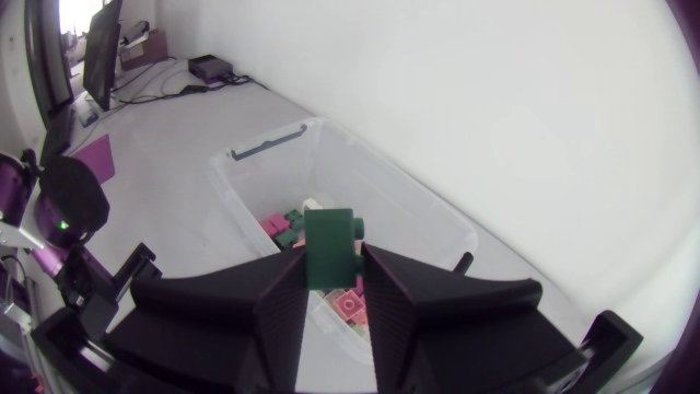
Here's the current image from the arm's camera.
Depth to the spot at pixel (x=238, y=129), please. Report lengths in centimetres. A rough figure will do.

around 61cm

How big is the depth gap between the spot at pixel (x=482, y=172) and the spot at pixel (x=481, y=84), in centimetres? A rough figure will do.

around 8cm

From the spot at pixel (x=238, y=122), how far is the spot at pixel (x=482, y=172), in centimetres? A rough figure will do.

around 62cm

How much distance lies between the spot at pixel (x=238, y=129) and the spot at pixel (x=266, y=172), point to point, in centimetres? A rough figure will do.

around 33cm

